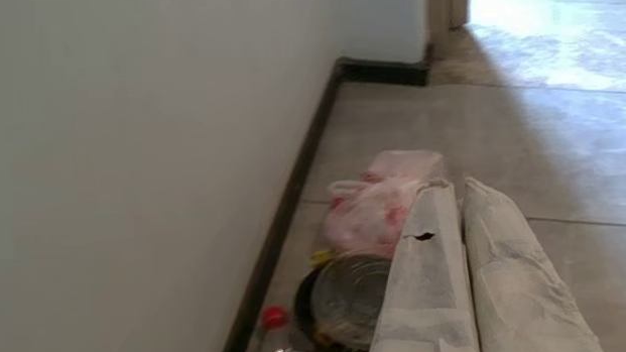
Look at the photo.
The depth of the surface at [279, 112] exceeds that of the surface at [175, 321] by 30 centimeters.
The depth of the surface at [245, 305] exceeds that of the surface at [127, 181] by 30 centimeters.
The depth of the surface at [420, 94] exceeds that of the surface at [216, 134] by 52 centimeters.
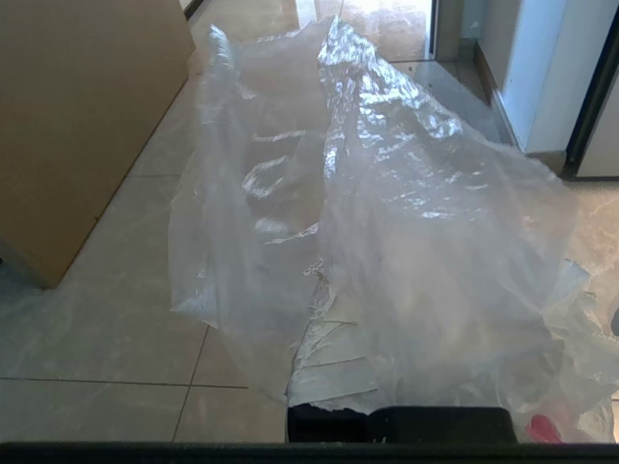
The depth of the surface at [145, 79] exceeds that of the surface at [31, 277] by 39 centimeters.
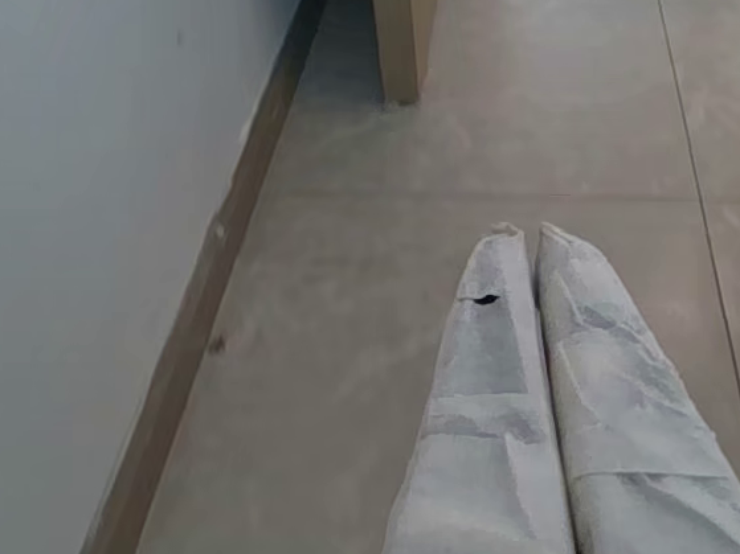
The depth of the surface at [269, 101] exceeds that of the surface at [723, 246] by 22 centimeters.
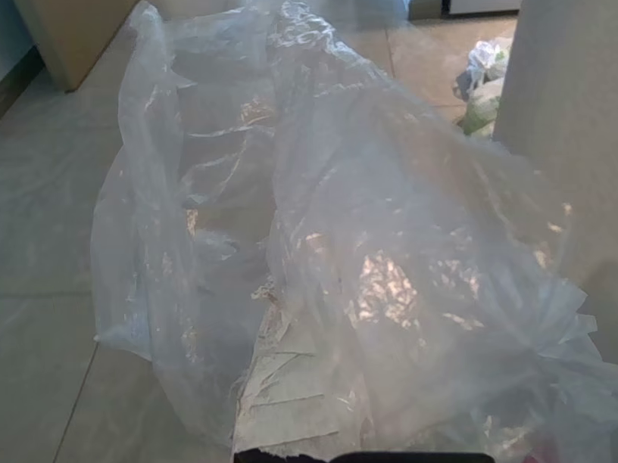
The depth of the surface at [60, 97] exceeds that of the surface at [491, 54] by 25 centimeters.
